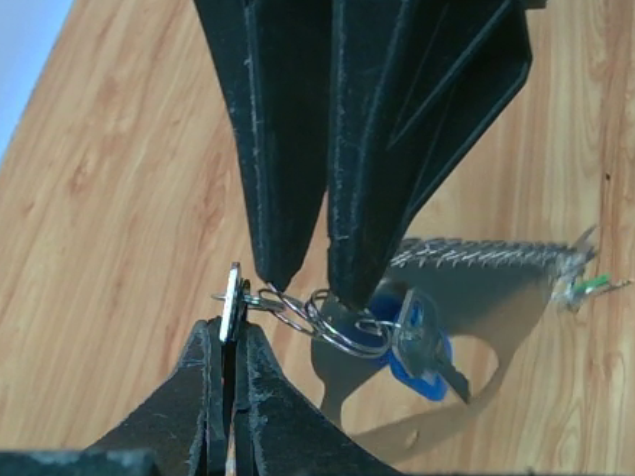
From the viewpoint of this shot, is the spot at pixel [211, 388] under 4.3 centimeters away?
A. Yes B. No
B. No
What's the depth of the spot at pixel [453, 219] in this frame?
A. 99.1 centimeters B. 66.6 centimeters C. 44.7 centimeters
C. 44.7 centimeters
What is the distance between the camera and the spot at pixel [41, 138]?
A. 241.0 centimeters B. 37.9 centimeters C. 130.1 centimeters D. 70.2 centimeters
D. 70.2 centimeters
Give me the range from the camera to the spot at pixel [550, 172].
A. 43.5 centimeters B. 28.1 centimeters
A. 43.5 centimeters
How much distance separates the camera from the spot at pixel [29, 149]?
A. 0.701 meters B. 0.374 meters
A. 0.701 meters
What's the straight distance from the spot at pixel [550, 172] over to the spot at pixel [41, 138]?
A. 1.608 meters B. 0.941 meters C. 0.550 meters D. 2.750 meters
C. 0.550 meters
